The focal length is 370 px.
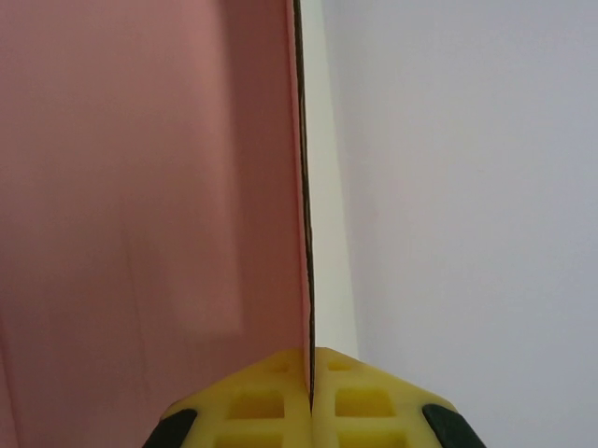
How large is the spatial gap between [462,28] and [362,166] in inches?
6.79

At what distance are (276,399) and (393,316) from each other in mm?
447

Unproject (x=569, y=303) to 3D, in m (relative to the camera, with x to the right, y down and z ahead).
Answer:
(0.291, 0.086, 0.391)

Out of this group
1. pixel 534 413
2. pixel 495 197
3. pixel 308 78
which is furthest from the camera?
pixel 534 413

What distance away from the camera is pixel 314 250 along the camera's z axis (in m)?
0.373

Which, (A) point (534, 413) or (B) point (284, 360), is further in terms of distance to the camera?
(A) point (534, 413)

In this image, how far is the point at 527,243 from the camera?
39.4 centimetres

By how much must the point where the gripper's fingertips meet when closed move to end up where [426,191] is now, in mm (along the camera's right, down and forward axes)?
(144, -73, 327)

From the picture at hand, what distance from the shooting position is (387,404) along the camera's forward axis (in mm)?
68

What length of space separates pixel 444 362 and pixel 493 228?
19.5 centimetres

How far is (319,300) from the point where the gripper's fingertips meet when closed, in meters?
0.295

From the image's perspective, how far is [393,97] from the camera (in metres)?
0.401

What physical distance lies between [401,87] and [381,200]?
0.130 meters

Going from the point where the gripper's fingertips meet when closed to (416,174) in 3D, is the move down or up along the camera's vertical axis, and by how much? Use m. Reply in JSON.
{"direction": "up", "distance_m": 0.093}

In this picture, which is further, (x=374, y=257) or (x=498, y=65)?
(x=374, y=257)

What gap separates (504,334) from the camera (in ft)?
1.420

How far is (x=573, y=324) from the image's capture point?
15.52 inches

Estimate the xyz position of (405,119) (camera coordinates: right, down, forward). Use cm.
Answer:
(11.6, -11.6, 40.4)

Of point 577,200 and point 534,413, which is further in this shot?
point 534,413

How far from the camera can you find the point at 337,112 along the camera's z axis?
0.429m

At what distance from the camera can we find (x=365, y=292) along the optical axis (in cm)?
49.5

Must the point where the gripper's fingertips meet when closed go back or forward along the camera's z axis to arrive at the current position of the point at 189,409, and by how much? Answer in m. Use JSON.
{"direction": "back", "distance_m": 0.030}

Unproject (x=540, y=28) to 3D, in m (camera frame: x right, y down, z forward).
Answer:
(0.221, -0.181, 0.333)

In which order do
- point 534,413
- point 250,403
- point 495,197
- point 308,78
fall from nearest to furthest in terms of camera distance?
point 250,403 < point 308,78 < point 495,197 < point 534,413

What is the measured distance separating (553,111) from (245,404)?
404 mm

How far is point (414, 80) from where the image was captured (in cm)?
38.8

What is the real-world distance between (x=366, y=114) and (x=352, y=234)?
15.1cm
